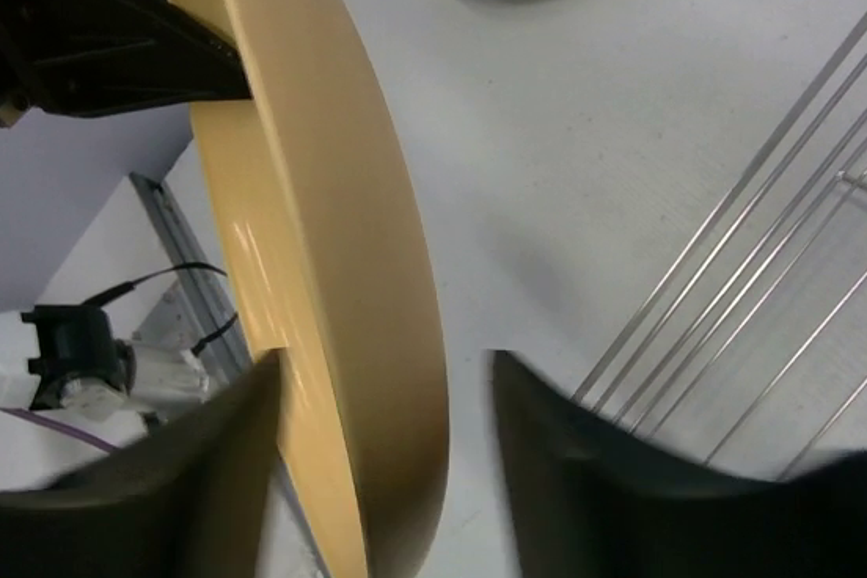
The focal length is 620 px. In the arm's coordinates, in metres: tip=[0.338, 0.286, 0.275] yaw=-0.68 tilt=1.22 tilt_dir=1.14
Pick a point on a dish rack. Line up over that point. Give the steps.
Dish rack: pixel (748, 365)
Going straight down, the gripper lands at: (648, 419)
Error right in the picture ≈ 0.058 m
Error up in the picture ≈ 0.028 m
Picture right, in the arm's axes = (cos(yaw), sin(yaw)) = (cos(-0.68), sin(-0.68)) = (0.778, -0.629)
Picture up, in the arm's axes = (-sin(yaw), cos(yaw)) = (0.629, 0.778)
Move = error right × picture right + error up × picture up = 0.058 × (0.778, -0.629) + 0.028 × (0.629, 0.778) = (0.063, -0.015) m
New position = tip + move = (0.338, 0.286) + (0.063, -0.015) = (0.401, 0.271) m
Length of the move = √(0.063² + (-0.015)²) = 0.065 m
Lined up before the move (within 0.02 m)? 0.065 ≥ 0.02, so no
